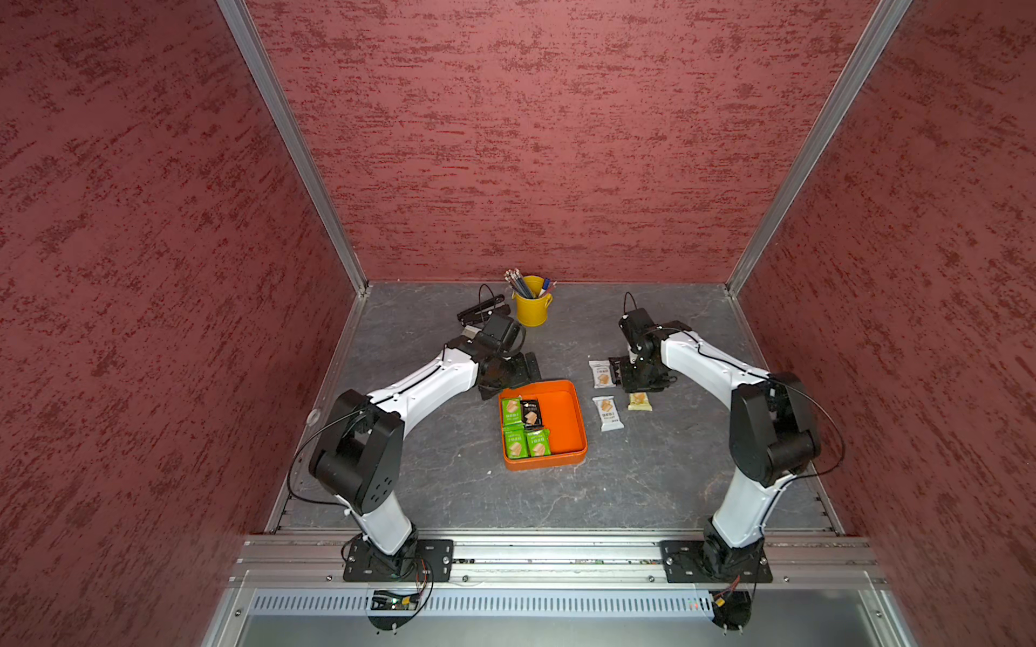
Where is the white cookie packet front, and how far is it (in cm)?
(606, 410), 94.8 cm
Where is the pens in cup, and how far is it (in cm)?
(515, 280), 101.9 cm
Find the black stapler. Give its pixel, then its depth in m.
(492, 308), 1.140 m
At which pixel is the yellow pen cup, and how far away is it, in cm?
(532, 310), 109.3 cm
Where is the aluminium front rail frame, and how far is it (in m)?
(824, 591), 0.774 m
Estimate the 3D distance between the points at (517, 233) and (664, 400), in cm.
60.4
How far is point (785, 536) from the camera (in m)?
0.809
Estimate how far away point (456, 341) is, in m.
0.661
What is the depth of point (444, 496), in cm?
83.5
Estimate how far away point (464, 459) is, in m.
0.886
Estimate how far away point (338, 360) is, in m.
1.107
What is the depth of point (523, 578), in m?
0.746
